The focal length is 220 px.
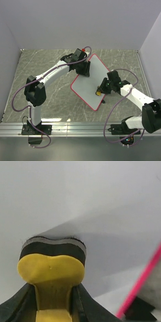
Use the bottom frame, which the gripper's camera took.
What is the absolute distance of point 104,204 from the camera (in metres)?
0.115

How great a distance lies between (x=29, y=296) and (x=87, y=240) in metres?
0.046

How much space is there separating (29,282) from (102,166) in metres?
0.072

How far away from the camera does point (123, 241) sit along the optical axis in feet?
0.431

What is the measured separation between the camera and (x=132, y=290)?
0.557ft

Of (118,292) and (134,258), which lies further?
(118,292)

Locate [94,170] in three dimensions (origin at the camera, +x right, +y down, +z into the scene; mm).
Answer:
(6, -33, 106)

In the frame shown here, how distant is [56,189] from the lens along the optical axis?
0.365ft

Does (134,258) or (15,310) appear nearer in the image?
(15,310)

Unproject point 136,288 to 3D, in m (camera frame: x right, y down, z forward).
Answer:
(0.044, 0.037, 0.169)

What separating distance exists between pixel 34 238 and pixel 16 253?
2.1 cm

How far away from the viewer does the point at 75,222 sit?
121mm

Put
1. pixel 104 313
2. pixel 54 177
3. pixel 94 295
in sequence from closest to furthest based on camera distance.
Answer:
pixel 104 313, pixel 54 177, pixel 94 295

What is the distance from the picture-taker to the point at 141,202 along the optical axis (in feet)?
0.384

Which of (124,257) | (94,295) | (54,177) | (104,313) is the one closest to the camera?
(104,313)

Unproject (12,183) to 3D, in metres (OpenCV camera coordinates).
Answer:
(-0.035, -0.030, 0.110)

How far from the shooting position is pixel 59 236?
0.126 metres

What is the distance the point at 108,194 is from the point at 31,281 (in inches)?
2.47

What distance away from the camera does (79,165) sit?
0.105 m

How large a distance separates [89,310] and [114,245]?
0.053 meters

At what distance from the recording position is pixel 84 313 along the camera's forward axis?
0.286 feet

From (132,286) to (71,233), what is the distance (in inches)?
2.86
